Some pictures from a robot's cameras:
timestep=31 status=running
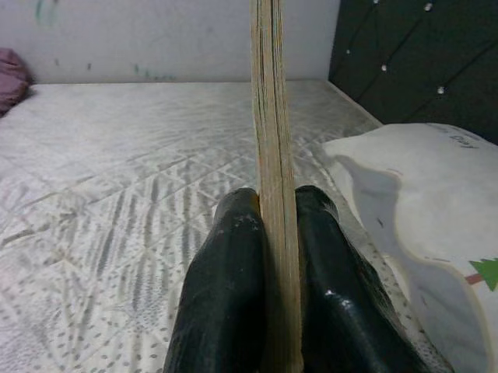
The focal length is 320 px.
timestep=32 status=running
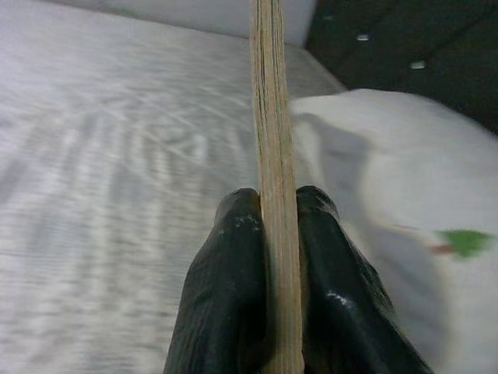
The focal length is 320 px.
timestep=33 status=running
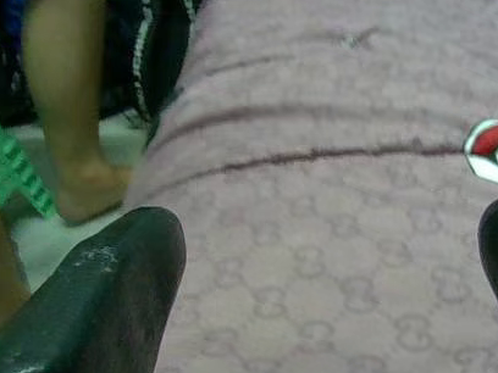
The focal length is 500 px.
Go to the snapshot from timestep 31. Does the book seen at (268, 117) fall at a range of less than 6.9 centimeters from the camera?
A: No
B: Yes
A
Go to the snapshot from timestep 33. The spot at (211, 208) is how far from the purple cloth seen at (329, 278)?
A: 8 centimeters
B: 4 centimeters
A
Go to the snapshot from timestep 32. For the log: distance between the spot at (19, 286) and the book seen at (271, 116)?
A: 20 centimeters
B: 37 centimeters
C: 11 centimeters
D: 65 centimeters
B
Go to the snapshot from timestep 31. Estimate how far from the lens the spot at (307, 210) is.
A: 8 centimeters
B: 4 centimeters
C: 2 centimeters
A
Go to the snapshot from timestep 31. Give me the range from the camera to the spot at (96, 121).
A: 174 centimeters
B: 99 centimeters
B
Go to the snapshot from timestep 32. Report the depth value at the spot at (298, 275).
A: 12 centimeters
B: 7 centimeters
B
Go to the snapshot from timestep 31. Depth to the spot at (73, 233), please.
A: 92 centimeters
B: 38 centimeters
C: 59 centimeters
C
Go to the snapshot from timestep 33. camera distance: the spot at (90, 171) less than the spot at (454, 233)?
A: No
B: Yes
A
